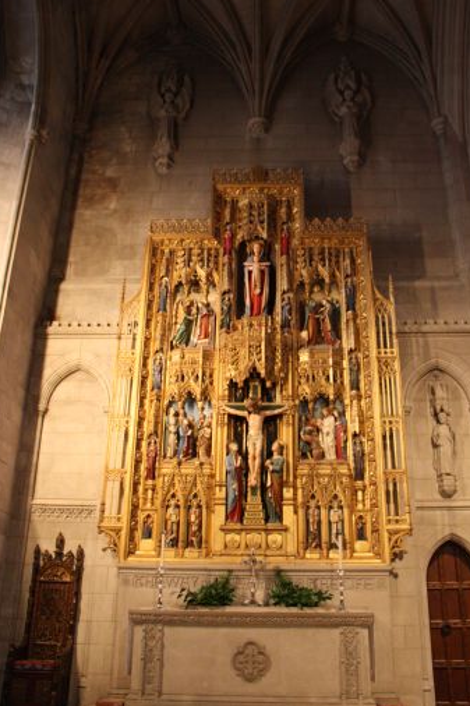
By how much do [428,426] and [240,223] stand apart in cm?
489

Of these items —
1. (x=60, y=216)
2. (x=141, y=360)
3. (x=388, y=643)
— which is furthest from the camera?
(x=60, y=216)

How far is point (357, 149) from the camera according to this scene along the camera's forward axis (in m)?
14.9

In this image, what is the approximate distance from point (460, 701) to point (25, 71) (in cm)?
1313

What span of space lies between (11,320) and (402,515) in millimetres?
7096

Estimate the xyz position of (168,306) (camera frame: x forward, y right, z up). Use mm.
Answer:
(12559, -1162, 813)

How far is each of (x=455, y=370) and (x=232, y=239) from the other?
15.1 ft

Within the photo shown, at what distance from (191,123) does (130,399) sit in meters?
7.02

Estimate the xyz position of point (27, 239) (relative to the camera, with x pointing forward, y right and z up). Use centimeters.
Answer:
(1295, -371, 203)

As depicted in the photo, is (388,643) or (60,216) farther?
(60,216)

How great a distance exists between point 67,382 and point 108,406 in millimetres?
924

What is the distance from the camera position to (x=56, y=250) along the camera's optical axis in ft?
47.6

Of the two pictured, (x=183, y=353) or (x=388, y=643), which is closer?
(x=388, y=643)

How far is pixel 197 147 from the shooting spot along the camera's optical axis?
50.8ft

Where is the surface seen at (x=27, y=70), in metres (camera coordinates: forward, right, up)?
(13.60, -3.93, 5.35)

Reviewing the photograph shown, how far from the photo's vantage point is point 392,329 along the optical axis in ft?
39.5

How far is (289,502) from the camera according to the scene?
36.7ft

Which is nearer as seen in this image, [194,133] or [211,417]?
[211,417]

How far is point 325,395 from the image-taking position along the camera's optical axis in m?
11.8

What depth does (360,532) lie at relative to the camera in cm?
1098

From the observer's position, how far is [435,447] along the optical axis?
40.0 ft

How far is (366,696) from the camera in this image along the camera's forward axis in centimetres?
841

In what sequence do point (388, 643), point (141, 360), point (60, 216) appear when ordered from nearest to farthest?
1. point (388, 643)
2. point (141, 360)
3. point (60, 216)
